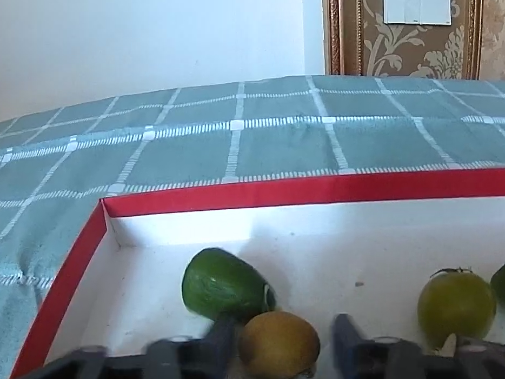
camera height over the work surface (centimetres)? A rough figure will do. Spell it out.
fourteen centimetres
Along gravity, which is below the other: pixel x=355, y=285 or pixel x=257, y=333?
pixel x=355, y=285
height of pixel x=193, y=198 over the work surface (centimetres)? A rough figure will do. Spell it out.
three centimetres
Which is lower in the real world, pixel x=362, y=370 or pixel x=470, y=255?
pixel x=470, y=255
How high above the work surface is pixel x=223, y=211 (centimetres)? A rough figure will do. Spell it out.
two centimetres
